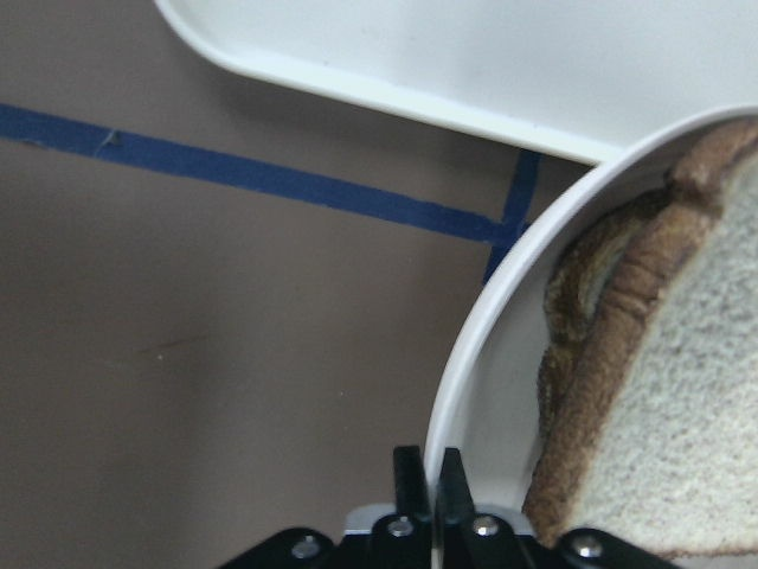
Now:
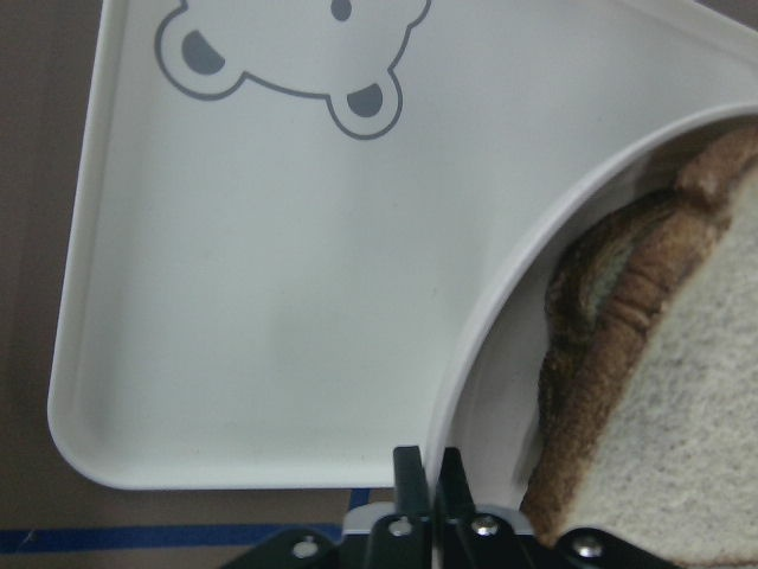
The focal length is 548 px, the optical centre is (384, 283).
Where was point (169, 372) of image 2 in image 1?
out of view
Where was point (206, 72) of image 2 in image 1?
out of view
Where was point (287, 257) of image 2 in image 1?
out of view
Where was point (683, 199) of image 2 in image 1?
moved
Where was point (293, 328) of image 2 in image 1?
out of view
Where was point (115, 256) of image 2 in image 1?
out of view
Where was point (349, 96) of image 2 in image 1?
out of view
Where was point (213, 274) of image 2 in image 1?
out of view
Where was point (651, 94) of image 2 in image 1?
out of view
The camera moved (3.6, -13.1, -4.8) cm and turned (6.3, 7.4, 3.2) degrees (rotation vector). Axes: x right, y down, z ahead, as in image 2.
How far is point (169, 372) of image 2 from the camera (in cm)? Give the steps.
Same point in image 1: out of view, so can't triangulate
Depth by eye ≈ 22.8 cm
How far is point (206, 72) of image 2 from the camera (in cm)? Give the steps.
Same point in image 1: out of view, so can't triangulate
Depth by eye ≈ 22.0 cm
